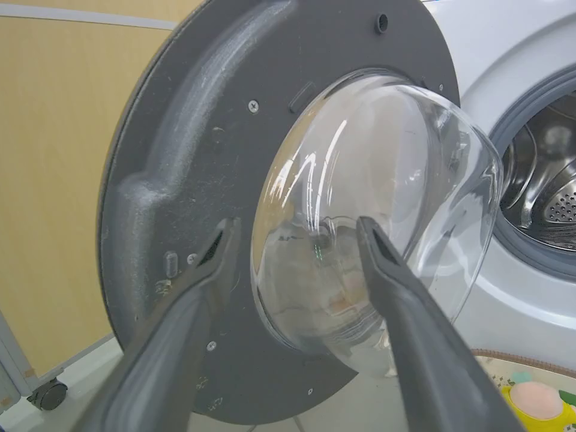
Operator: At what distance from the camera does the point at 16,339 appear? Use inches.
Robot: 23.1
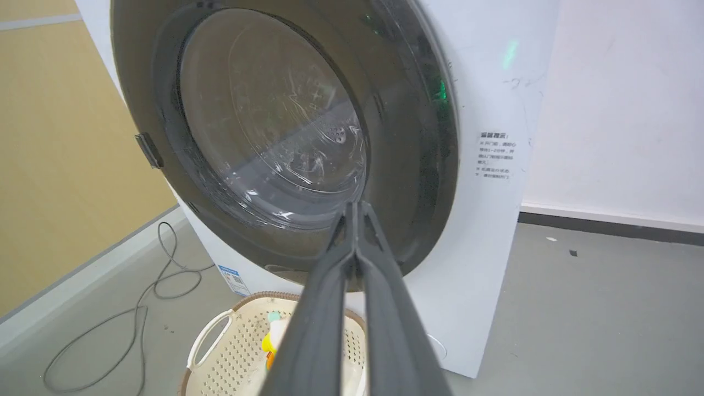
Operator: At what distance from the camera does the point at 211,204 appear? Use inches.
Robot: 18.4
